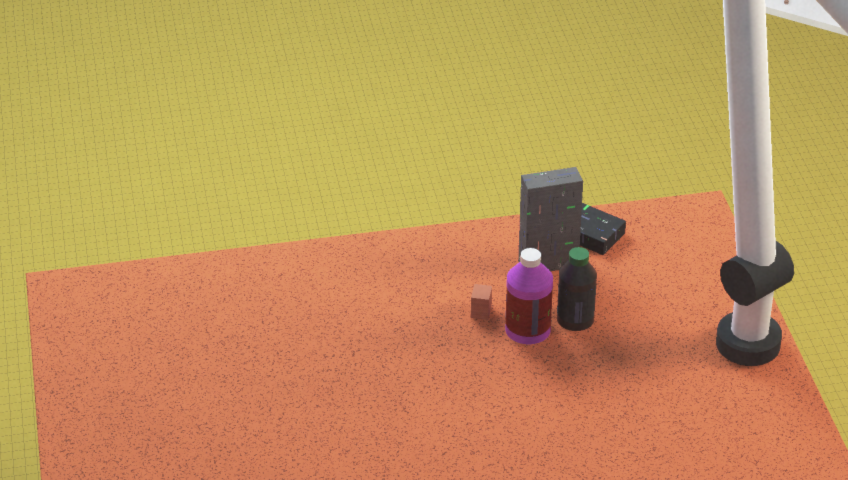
Say the depth of the box located at (551, 215). Roughly is fine. 11 feet
Say the depth of point (374, 26). Roughly is fine. 17 feet
Say the depth of the block located at (481, 301). Roughly is fine. 11 feet
Say the depth of the bottle located at (576, 291). Roughly is fine. 11 feet
Say the depth of point (593, 303). Roughly is fine. 11 feet
Say the depth of point (616, 194). Roughly is fine. 15 feet
For this image, is the camera closer to point (747, 25) or not, when compared with point (74, 133)? yes
How far back from the lens is point (702, 433)? Roughly is fine. 10 feet
